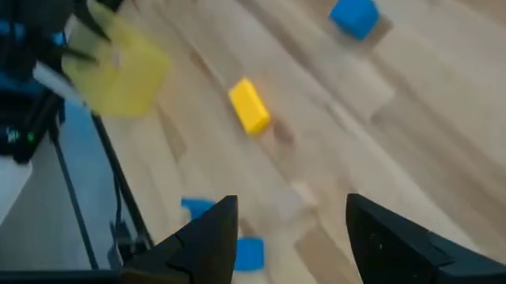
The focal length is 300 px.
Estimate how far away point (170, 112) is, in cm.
45.1
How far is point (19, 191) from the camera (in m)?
3.024
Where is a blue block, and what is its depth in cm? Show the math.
Pixel: (355, 13)
Opposite edges: (338, 2), (374, 25)
Size in the image = √((374 - 338)² + (25 - 2)²) = 43 px
Real size ≈ 4.1 cm
Depth = focal length · real size / size in the image = 300 · 4.1 / 43 = 28.6 cm
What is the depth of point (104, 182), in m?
2.099
